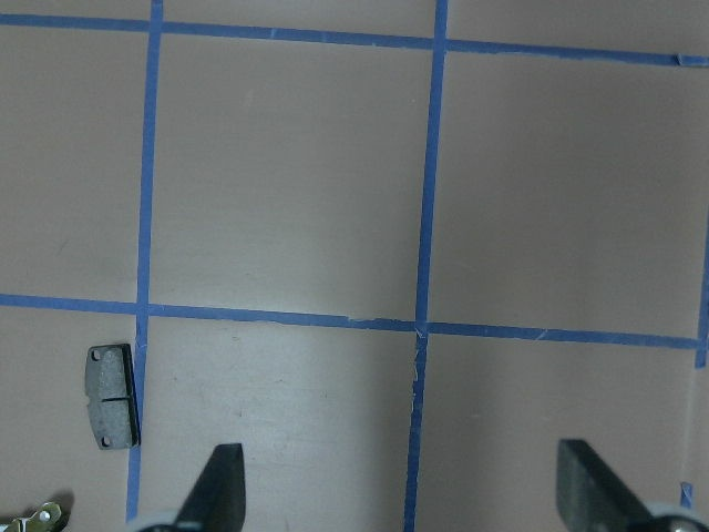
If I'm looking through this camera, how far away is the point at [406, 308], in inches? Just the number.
17.4
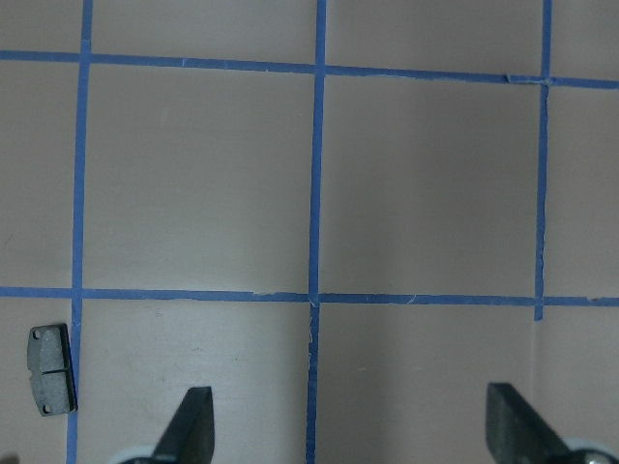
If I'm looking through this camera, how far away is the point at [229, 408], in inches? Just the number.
18.2
